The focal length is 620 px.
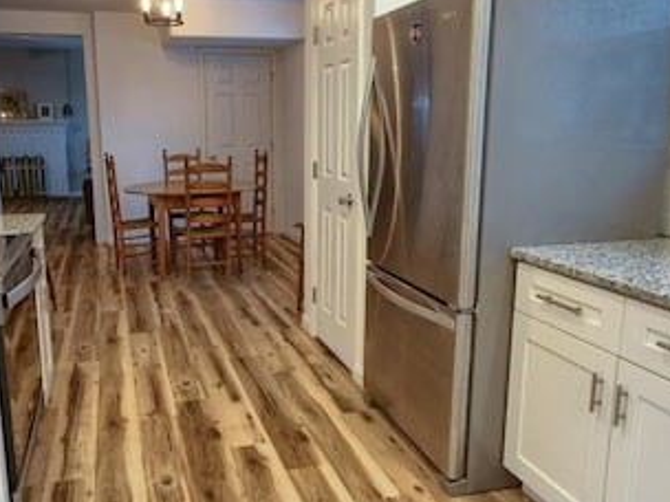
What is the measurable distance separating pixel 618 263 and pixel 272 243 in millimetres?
4801

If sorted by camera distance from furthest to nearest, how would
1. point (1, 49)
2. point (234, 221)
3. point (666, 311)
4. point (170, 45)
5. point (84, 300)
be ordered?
1. point (1, 49)
2. point (170, 45)
3. point (234, 221)
4. point (84, 300)
5. point (666, 311)

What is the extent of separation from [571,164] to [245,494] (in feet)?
5.02

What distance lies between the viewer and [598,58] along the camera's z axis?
1.96 meters

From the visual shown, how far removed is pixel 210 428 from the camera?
255 cm

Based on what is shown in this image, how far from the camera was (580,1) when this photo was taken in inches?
75.0

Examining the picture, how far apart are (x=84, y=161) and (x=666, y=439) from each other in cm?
1024

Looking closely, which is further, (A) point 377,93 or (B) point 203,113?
(B) point 203,113

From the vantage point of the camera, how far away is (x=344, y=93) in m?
2.96

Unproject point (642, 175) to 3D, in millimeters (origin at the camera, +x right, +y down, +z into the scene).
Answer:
(988, -247, 2086)

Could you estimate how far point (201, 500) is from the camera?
206cm

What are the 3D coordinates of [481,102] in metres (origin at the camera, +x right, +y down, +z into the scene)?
(0.43, -0.44, 1.89)

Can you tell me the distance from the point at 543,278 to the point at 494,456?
673 millimetres

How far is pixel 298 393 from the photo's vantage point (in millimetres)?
2898

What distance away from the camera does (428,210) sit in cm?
214

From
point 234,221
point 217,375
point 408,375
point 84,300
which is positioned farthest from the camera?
point 234,221

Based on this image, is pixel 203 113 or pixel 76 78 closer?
pixel 203 113

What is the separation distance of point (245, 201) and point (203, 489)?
4868 millimetres

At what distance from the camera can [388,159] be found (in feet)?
7.86

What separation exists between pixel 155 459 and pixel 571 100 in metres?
1.92

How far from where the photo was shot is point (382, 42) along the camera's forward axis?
2375mm

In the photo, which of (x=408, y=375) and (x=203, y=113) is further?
(x=203, y=113)

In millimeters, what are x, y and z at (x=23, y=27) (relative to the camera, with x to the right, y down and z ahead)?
(-3024, -2158, 5776)
